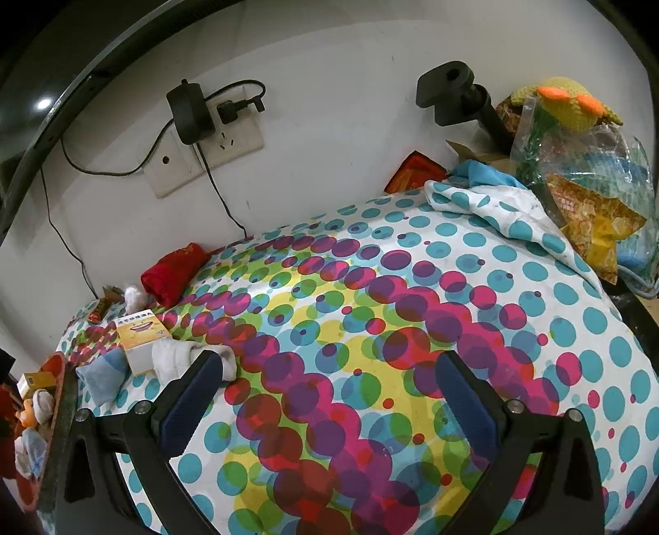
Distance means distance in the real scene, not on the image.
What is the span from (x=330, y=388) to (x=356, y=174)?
265 millimetres

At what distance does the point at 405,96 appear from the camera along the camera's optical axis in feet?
0.813

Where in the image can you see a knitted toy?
(564, 101)

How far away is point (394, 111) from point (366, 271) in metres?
0.214

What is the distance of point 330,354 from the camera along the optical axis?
0.169 meters

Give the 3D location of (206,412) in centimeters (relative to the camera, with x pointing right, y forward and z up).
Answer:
(-9.1, 15.6, -10.0)

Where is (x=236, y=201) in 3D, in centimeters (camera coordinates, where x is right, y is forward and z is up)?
(-12.3, 31.3, 10.5)

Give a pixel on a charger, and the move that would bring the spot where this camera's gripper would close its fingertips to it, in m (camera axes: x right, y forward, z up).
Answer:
[192, 113], offset (-0.142, 0.064, 0.208)

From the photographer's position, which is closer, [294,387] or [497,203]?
[294,387]

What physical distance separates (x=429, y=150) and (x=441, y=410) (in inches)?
12.48

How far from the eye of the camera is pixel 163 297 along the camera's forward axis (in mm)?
269

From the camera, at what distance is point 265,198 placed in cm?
31.7

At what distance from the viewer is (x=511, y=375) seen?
11.3cm

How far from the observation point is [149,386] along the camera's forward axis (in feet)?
0.617

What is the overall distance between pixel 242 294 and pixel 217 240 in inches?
5.46

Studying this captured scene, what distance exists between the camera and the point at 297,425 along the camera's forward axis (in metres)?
0.135

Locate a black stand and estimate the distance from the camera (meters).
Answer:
(453, 97), 0.189 meters

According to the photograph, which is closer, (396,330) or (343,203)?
(396,330)

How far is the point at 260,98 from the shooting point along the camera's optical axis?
22.1cm

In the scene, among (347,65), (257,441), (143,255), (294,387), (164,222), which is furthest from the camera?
(143,255)
